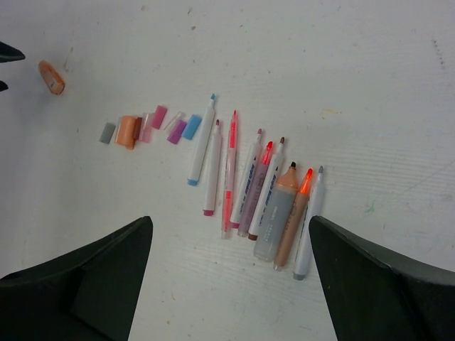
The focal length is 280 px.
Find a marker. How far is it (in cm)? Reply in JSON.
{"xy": [316, 195], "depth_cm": 27.2}
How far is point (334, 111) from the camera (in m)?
0.28
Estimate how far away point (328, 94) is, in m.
0.28
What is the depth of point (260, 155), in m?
0.31
